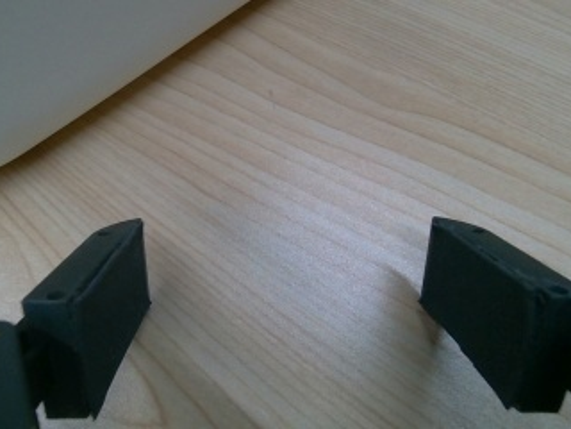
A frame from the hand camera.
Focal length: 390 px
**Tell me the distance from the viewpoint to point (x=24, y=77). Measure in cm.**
I'd estimate 8.3 centimetres.

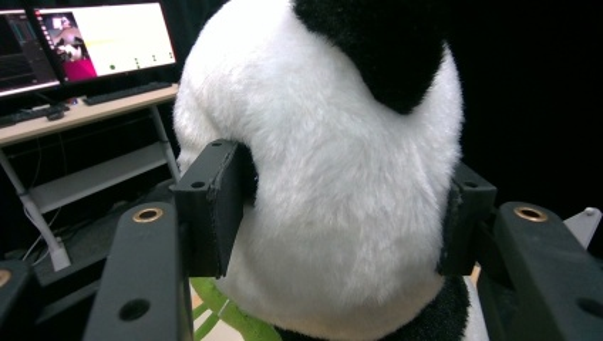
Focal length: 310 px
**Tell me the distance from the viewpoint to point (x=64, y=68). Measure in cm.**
I'd estimate 163.9 centimetres.

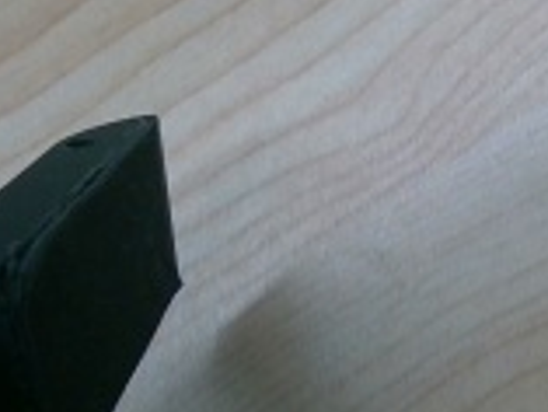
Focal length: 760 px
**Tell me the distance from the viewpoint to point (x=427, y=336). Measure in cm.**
I'd estimate 10.5 centimetres.

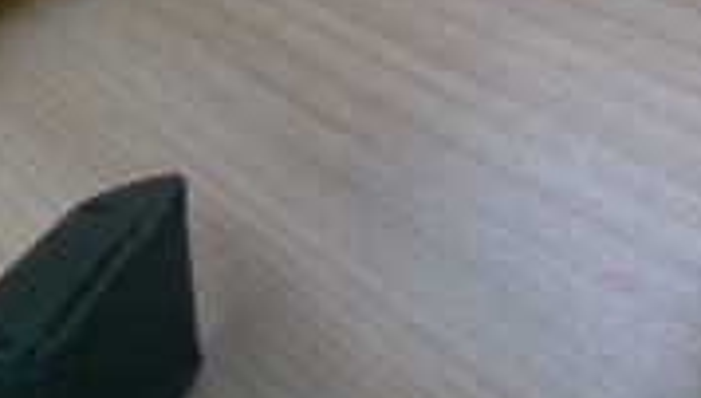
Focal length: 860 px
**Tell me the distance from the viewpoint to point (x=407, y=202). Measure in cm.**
I'd estimate 11.5 centimetres.

